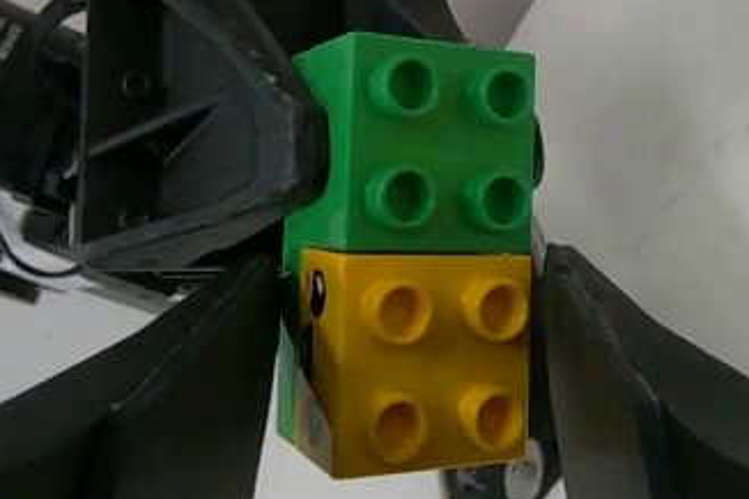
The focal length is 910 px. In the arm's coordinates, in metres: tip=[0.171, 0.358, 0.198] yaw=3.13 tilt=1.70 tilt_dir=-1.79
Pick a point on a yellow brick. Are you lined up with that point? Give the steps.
Yellow brick: pixel (421, 339)
Spot straight below the gripper: (411, 266)
Gap right in the image ≈ 0.003 m
Gap up in the image ≈ -0.018 m
Image right, in the arm's axes = (cos(yaw), sin(yaw)) = (cos(3.13), sin(3.13)) = (-1.000, 0.012)
Image up, in the arm's axes = (-sin(yaw), cos(yaw)) = (-0.012, -1.000)
Move = gap right · image right + gap up · image up = 0.003 · (-1.000, 0.012) + (-0.018) · (-0.012, -1.000) = (-0.003, 0.018) m
Goal = tip + move = (0.171, 0.358) + (-0.003, 0.018) = (0.168, 0.376) m
Length of the move = √((-0.003)² + 0.018²) = 0.018 m
Lined up (within 0.02 m)? 0.018 < 0.02, so yes
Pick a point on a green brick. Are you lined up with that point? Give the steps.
Green brick: pixel (430, 118)
Spot straight below the gripper: (411, 266)
Gap right in the image ≈ 0.025 m
Gap up in the image ≈ 0.003 m
Image right, in the arm's axes = (cos(yaw), sin(yaw)) = (cos(3.13), sin(3.13)) = (-1.000, 0.012)
Image up, in the arm's axes = (-sin(yaw), cos(yaw)) = (-0.012, -1.000)
Move = gap right · image right + gap up · image up = 0.025 · (-1.000, 0.012) + 0.003 · (-0.012, -1.000) = (-0.025, -0.003) m
Goal = tip + move = (0.171, 0.358) + (-0.025, -0.003) = (0.146, 0.355) m
Length of the move = √((-0.025)² + (-0.003)²) = 0.025 m
Lined up (within 0.02 m)? 0.025 ≥ 0.02, so no
